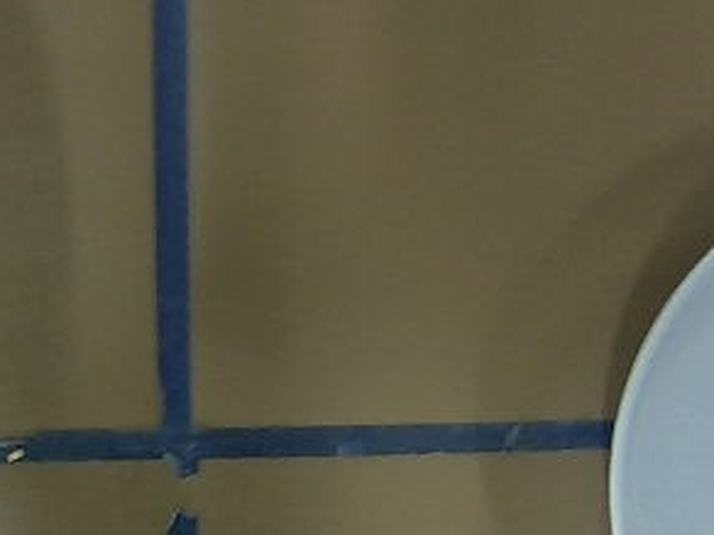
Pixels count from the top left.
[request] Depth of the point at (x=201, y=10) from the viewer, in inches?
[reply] 12.9 in
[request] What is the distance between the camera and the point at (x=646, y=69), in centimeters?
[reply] 36.0 cm
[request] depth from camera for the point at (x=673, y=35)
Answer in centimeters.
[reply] 36.1 cm
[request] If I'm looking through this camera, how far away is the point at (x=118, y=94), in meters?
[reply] 0.325 m
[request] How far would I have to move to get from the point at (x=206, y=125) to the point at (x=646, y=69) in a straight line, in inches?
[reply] 5.4 in
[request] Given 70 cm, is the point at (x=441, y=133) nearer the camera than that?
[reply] yes
